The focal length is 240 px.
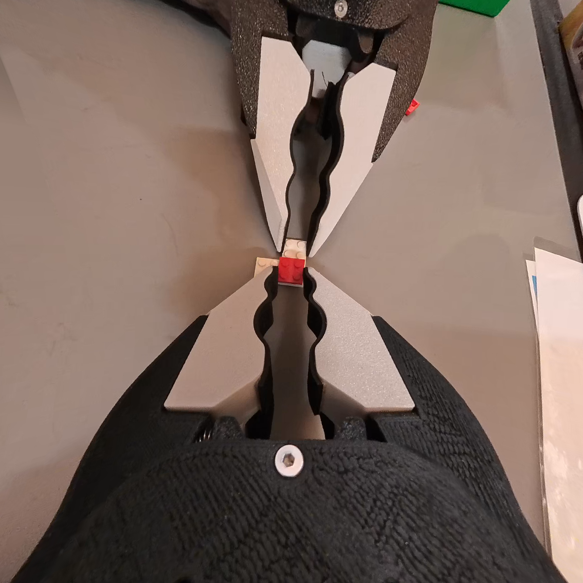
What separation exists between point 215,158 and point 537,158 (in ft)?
0.978

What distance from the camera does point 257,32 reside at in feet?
0.362

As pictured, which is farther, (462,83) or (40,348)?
(462,83)

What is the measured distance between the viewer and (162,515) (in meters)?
0.043

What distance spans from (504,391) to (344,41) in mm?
233

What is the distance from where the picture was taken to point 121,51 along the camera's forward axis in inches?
7.24

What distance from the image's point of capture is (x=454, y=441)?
0.057 meters

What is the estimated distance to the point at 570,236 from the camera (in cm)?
21.7

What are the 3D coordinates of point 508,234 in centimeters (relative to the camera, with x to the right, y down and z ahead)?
(18.2, -4.7, 20.5)

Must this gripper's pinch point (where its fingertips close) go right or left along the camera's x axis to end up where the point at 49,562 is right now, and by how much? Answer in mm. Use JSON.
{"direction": "left", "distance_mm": 40}

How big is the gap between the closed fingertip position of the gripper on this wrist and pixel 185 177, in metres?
0.098

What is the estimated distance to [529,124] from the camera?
0.245 metres

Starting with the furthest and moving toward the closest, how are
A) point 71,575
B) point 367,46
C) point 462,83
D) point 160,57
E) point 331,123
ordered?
point 462,83 > point 160,57 > point 331,123 > point 367,46 > point 71,575

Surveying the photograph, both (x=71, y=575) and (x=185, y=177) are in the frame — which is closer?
(x=71, y=575)

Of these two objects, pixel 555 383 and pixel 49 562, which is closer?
pixel 49 562

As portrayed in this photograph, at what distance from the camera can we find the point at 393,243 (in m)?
0.184

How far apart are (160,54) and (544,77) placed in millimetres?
393

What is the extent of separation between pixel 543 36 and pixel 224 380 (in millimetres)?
508

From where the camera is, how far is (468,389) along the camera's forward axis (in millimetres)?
165

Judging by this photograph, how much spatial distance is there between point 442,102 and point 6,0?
14.01 inches

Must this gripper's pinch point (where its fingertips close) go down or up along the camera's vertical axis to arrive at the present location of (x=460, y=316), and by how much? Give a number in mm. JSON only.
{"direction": "down", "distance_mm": 32}

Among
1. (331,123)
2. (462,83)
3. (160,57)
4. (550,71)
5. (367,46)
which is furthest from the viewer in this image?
(550,71)

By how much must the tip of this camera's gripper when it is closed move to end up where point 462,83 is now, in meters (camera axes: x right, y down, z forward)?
(0.171, -0.193, 0.090)

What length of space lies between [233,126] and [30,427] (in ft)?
0.720

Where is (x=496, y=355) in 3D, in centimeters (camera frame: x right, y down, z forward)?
(14.6, 4.6, 17.5)

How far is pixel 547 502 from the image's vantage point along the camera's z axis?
154 millimetres

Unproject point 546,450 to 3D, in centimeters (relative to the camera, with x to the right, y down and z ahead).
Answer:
(16.9, 10.6, 16.2)
